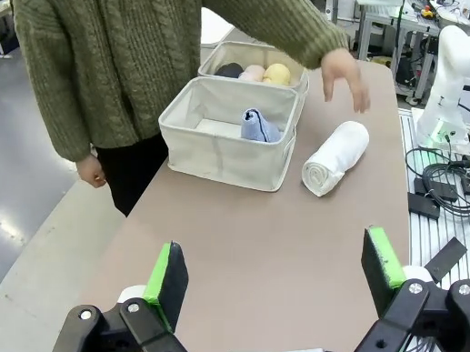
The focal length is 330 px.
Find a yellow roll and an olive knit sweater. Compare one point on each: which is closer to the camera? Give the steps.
Yellow roll: pixel (277, 75), depth ≈ 97.5 cm
Olive knit sweater: pixel (107, 6), depth ≈ 58.0 cm
Compare the depths: 58.0 < 97.5
Closer to the camera: olive knit sweater
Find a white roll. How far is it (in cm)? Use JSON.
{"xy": [342, 150], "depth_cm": 71.0}
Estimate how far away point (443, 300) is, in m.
0.09
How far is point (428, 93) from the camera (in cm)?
246.3
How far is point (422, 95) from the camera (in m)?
2.49
